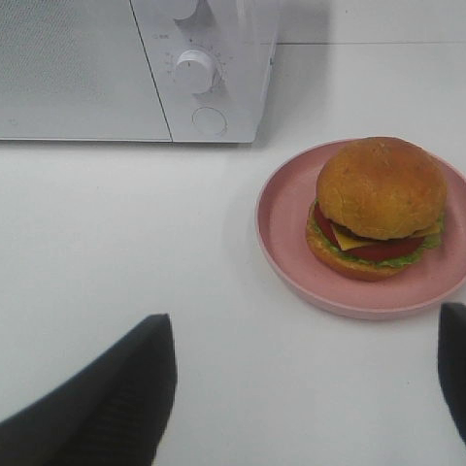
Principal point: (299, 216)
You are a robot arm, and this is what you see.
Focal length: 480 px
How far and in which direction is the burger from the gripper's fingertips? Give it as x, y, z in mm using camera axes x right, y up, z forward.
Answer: (57, 29, 249)
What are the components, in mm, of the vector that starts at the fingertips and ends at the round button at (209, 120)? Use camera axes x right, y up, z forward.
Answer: (-96, 131, 393)
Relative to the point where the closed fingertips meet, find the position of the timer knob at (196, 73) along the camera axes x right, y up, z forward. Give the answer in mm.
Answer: (-96, 163, 332)
